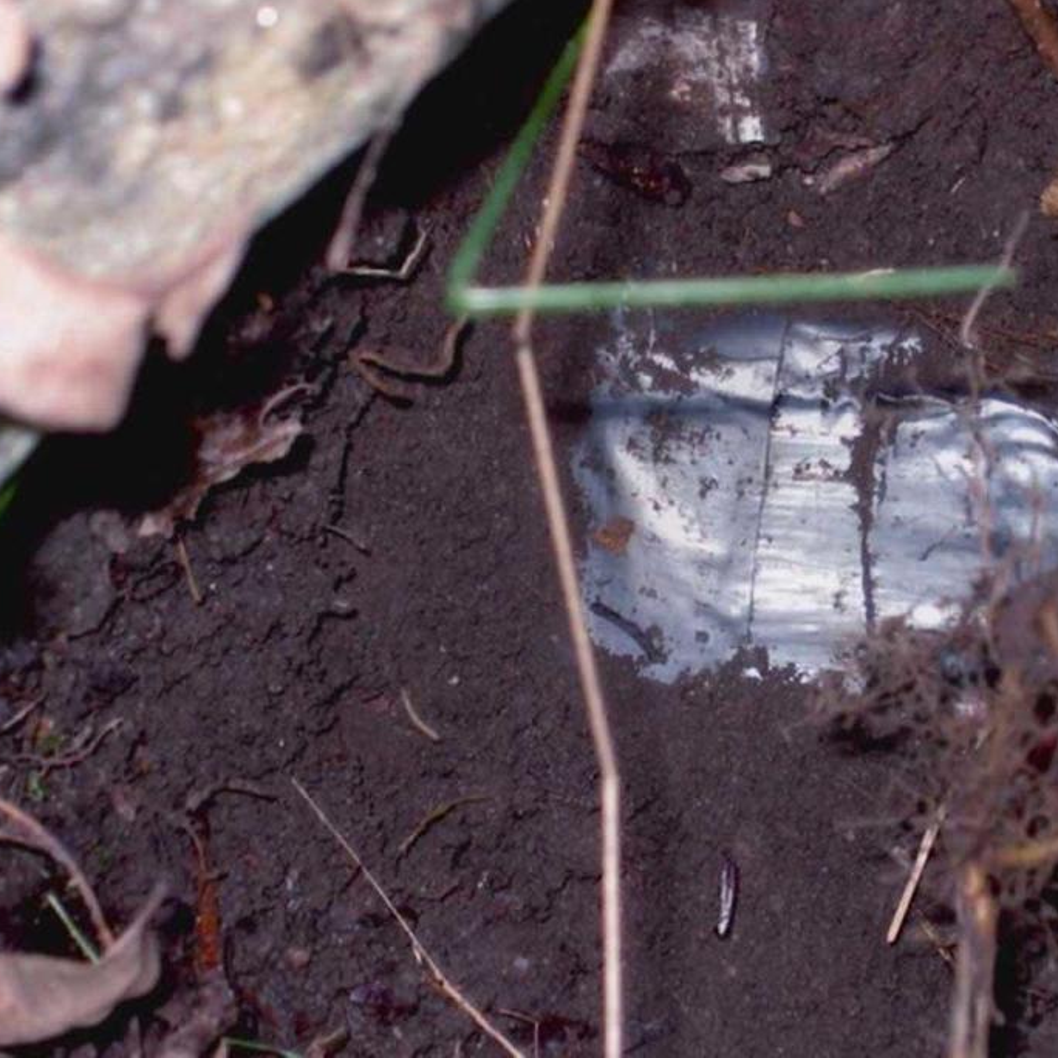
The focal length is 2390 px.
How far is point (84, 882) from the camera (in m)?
0.308
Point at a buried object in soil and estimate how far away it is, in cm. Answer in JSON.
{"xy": [826, 491], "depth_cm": 36.9}
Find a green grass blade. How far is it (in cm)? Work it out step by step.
Pixel: (735, 288)
Endpoints: (457, 302), (1013, 279)
Size in pixels = sqrt((1013 - 457)**2 + (302 - 279)**2) = 556 px
Actual size ~ 5.9 cm
Distance = focal length * actual size / size in pixels = 2390 * 5.9 / 556 = 25.4 cm
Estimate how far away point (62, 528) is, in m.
0.305
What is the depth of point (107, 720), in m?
0.317
